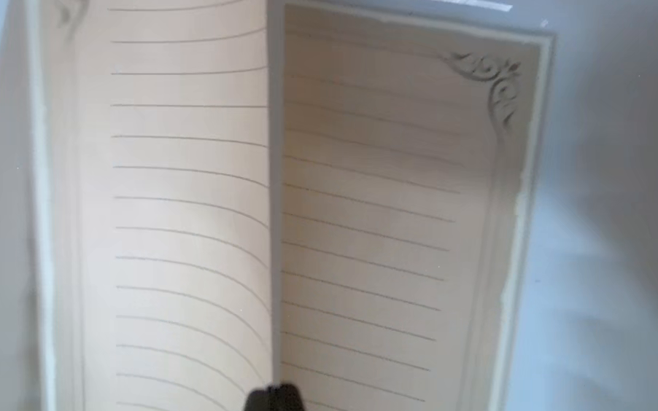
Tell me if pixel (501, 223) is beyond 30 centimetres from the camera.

no

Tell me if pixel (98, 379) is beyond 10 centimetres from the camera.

yes

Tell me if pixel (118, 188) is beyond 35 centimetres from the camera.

no

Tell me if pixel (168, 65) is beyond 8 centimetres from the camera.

yes

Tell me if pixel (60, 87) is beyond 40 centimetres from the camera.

no

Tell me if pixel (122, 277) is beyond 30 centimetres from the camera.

no

